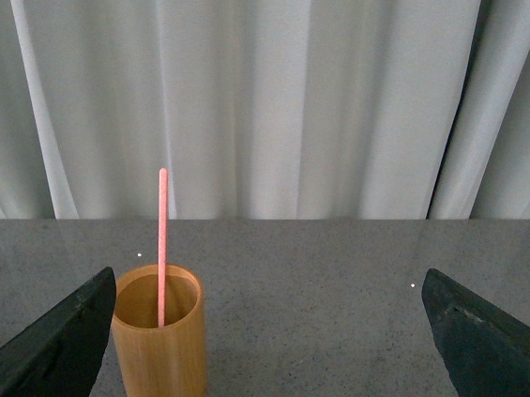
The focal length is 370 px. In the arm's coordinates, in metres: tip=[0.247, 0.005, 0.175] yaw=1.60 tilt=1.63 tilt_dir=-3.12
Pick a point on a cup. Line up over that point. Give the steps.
Cup: at (160, 358)
Spot straight below the gripper: below the picture
Gap right in the picture ≈ -0.068 m
Gap up in the picture ≈ 0.130 m
Picture right, in the arm's axes = (cos(yaw), sin(yaw)) = (cos(1.60), sin(1.60)) = (-0.029, 1.000)
Picture up, in the arm's axes = (-sin(yaw), cos(yaw)) = (-1.000, -0.029)
Move = gap right × picture right + gap up × picture up = -0.068 × (-0.029, 1.000) + 0.130 × (-1.000, -0.029) = (-0.128, -0.072) m
New position = tip + move = (0.247, 0.005) + (-0.128, -0.072) = (0.119, -0.067) m
Distance to move = √((-0.128)² + (-0.072)²) = 0.147 m
Already lined up (within 0.02 m)? 0.147 ≥ 0.02, so no
